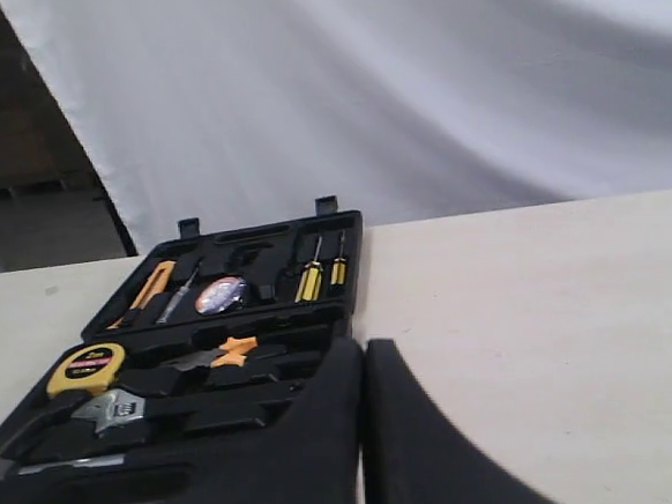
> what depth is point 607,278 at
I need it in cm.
Approximately 50.7 cm.
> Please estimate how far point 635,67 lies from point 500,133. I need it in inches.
Approximately 9.3 in.
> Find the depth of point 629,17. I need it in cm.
Approximately 89.8 cm.
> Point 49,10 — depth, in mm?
Approximately 1034 mm.
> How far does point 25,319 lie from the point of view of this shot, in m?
Approximately 0.703 m.
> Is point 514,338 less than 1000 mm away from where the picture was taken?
Yes.
